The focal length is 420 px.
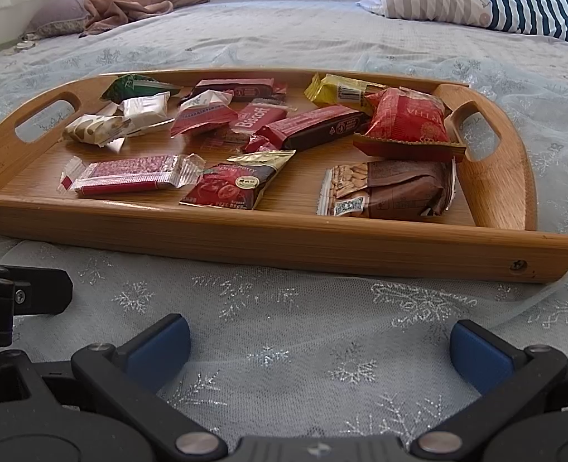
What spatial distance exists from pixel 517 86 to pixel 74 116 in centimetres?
43.0

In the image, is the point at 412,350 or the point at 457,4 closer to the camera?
the point at 412,350

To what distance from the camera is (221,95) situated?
0.291 metres

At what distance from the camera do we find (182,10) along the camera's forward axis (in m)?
1.210

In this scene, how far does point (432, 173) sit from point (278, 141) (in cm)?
9.6

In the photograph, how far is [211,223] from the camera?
16.7 centimetres

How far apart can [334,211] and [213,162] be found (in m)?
0.091

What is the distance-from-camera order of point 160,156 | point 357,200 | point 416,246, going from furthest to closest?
point 160,156 → point 357,200 → point 416,246

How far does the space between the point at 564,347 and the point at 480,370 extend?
5.7 centimetres

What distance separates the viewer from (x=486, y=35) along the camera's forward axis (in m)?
0.832

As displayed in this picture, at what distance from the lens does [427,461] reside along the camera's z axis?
0.167 ft

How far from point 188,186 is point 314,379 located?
0.430 ft

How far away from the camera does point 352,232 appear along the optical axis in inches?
6.25

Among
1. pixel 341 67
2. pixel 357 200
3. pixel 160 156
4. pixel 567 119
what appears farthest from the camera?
pixel 341 67

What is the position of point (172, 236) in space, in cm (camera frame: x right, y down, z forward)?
(-4.8, 0.3, 17.4)

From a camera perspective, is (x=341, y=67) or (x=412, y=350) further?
(x=341, y=67)

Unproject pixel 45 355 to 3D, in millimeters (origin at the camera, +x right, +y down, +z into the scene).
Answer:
(-88, 45, 129)

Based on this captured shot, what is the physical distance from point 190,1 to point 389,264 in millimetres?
1586

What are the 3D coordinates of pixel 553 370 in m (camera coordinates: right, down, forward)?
(0.055, 0.029, 0.069)

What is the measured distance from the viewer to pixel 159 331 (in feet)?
0.387

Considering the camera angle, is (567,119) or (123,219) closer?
(123,219)

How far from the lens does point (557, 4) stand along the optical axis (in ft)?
3.131

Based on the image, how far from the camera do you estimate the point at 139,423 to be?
6.2 cm
